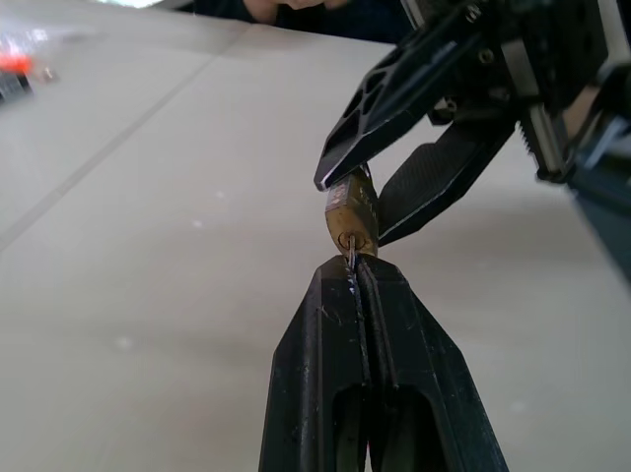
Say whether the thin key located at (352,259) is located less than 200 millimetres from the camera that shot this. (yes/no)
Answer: Yes
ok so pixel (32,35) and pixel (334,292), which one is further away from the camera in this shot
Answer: Pixel (32,35)
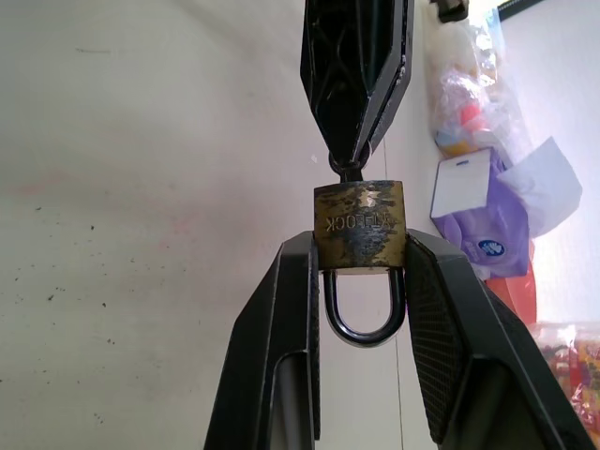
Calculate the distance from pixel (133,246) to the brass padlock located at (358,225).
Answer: 100 millimetres
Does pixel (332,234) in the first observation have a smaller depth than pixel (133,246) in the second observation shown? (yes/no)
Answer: Yes
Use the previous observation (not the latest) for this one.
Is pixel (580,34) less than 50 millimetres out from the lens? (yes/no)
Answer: No
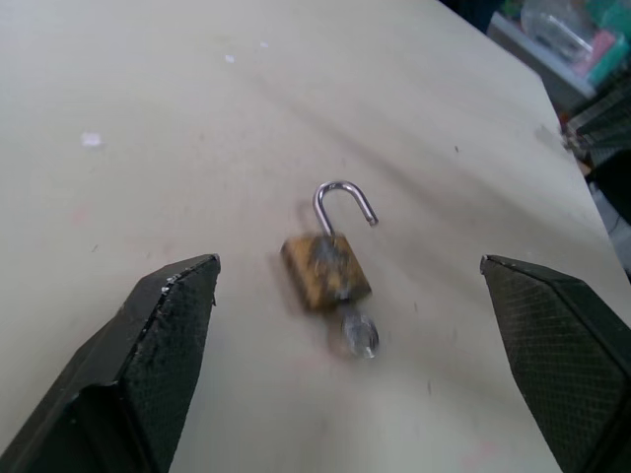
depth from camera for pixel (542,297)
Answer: 77 millimetres
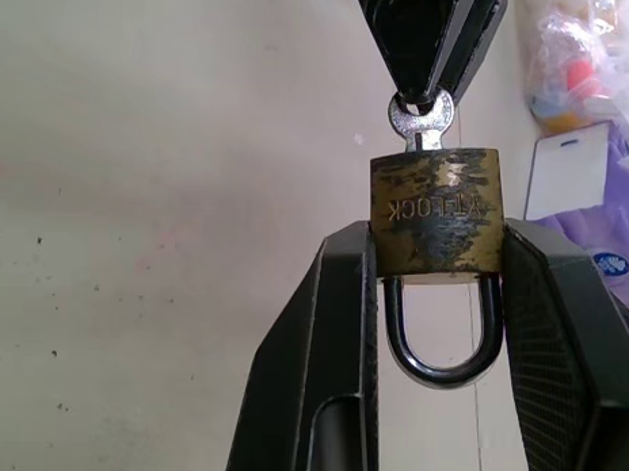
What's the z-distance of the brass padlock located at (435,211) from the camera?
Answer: 91 millimetres
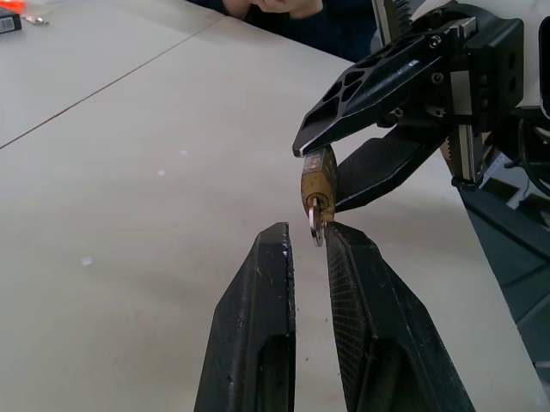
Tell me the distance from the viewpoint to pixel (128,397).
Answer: 145 millimetres
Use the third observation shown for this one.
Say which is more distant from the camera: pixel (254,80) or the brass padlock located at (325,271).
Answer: Pixel (254,80)
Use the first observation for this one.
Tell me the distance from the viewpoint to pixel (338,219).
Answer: 109 millimetres
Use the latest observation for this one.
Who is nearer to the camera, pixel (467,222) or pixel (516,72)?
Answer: Pixel (516,72)
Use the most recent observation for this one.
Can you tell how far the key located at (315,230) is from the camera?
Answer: 114 millimetres
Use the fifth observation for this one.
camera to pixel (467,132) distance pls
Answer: 143 millimetres
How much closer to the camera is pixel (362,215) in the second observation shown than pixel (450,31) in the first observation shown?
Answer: 23 millimetres
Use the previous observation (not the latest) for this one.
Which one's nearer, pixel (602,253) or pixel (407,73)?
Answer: Pixel (407,73)
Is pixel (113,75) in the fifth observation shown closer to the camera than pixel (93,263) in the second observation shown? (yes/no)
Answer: No
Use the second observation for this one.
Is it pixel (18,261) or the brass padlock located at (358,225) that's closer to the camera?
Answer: The brass padlock located at (358,225)
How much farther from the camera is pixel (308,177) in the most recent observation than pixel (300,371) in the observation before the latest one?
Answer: 51 millimetres
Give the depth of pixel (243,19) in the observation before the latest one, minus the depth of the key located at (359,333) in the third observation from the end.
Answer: 88 millimetres
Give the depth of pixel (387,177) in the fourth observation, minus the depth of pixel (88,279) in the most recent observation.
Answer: -84 millimetres
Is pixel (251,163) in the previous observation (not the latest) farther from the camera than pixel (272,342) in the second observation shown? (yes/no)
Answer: Yes
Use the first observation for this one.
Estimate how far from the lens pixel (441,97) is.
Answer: 115 millimetres
